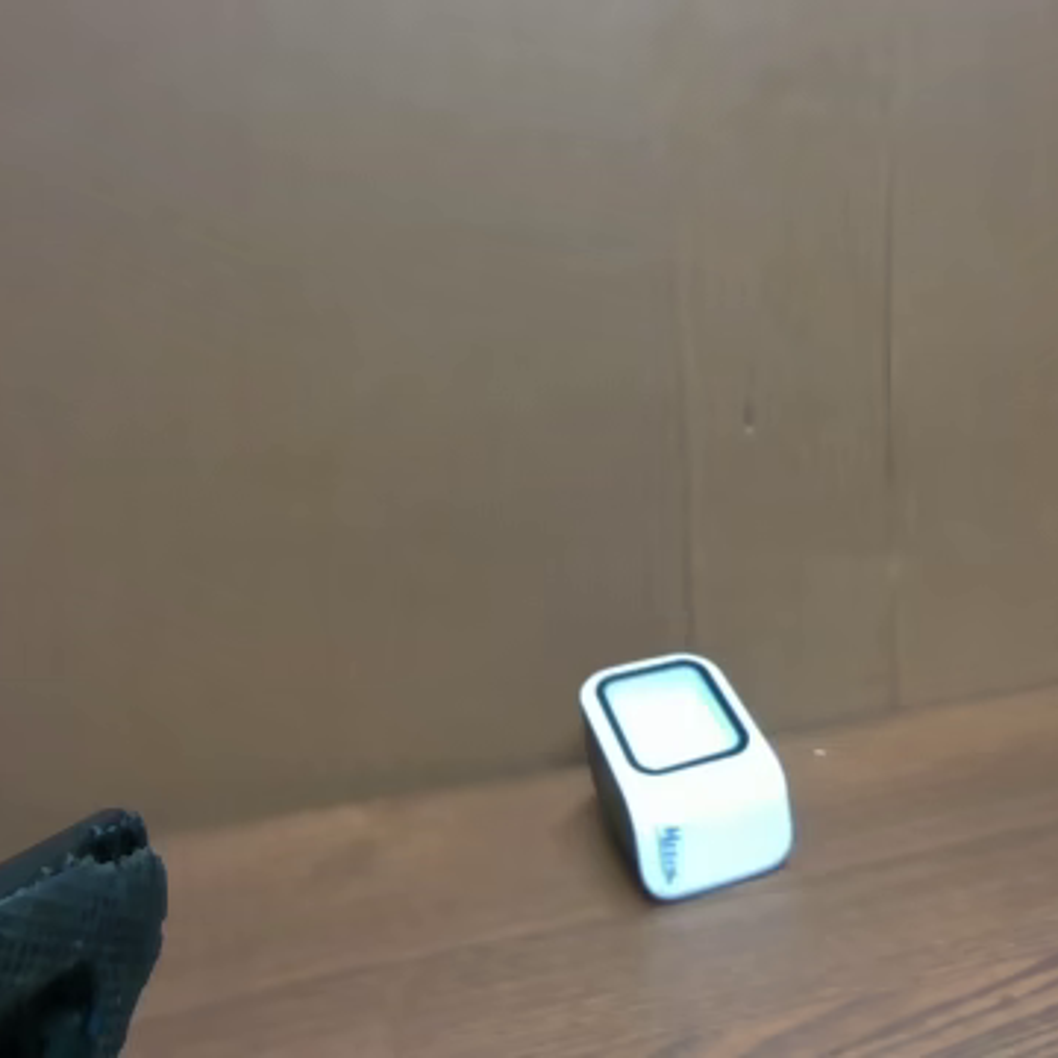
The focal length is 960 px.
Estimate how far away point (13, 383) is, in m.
0.557
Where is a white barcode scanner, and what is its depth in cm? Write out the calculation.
Position in the image: (686, 768)
Edge pixels: (648, 658), (723, 884)
Apparent span = sqrt((723 - 648)^2 + (884 - 658)^2) = 238 px
Actual span: about 13.9 cm
Distance = focal length * actual span / apparent span = 960 * 13.9 / 238 = 56.1 cm
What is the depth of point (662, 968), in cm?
46.4
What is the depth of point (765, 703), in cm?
68.6
